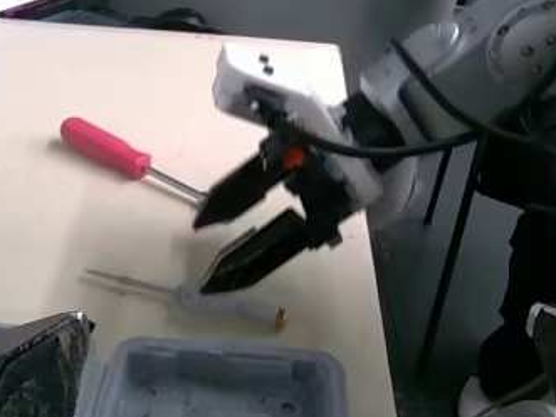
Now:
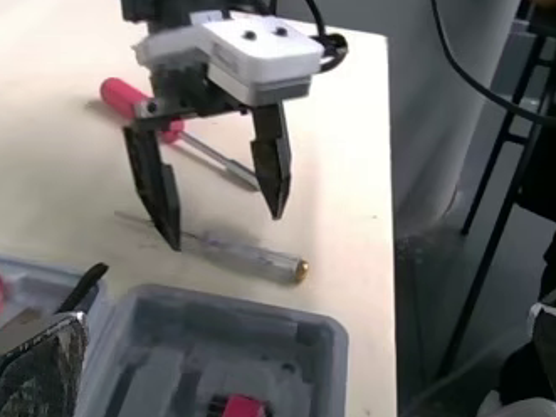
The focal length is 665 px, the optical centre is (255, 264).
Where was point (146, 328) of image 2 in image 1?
[142, 383]
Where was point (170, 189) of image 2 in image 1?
moved
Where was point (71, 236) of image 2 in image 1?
[51, 291]
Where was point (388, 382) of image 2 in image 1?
[388, 411]
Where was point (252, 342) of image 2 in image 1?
[249, 385]
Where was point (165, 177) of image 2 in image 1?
moved
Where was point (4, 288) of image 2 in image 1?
out of view
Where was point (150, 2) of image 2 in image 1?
moved
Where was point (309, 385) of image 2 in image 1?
out of view
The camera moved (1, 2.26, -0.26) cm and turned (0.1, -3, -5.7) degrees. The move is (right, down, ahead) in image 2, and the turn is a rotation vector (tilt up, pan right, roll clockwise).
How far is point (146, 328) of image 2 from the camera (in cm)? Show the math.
In image 1: (142, 383)
Lens distortion: small
Corrected for the turn = (142, 383) rotated by (-0.1, 3, 5.7) degrees = (166, 373)
Shift in y = 373 − 328 = 45 px
Pixels from centre = 373 − 264 = 109 px
Depth = (focal length × move down − pixels from centre × move ahead) / shift = (665 × 2.26 − 109 × (-0.26)) / 45 = (1502.9 − (-28.34)) / 45 = 1531.24 / 45 = 34.0 cm
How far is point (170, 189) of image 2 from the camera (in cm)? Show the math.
In image 1: it moved, so can't triangulate
Depth ≈ 36.6 cm
